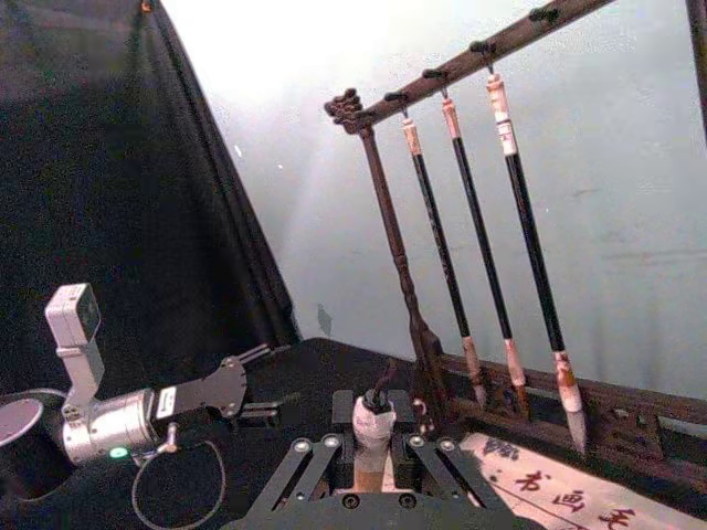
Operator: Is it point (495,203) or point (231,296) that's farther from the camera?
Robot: point (231,296)
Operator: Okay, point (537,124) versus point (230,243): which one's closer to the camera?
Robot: point (537,124)
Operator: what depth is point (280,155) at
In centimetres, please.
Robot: 80.9cm
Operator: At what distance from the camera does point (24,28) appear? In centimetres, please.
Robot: 83.3cm
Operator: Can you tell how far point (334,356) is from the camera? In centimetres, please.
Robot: 83.2cm
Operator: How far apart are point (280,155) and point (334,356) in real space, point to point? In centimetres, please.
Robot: 39.3cm
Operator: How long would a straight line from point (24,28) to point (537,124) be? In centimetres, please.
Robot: 97.1cm
